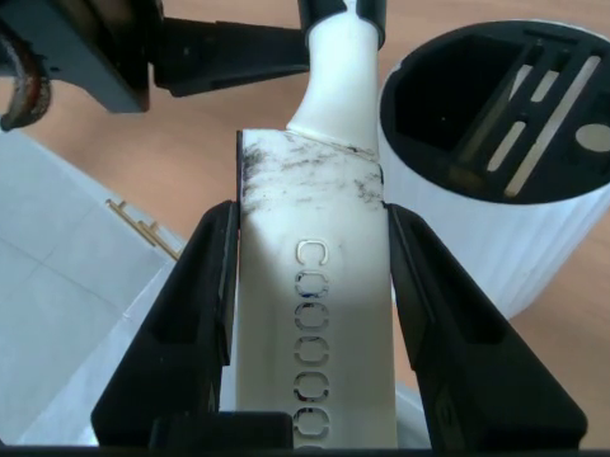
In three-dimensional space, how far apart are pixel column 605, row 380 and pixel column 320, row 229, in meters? Approximately 0.35 m.
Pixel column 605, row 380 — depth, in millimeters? 352 mm from the camera.
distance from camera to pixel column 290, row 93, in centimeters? Roughly 62 cm.
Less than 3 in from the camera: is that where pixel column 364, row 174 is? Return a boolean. False
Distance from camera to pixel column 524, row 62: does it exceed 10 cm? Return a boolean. True
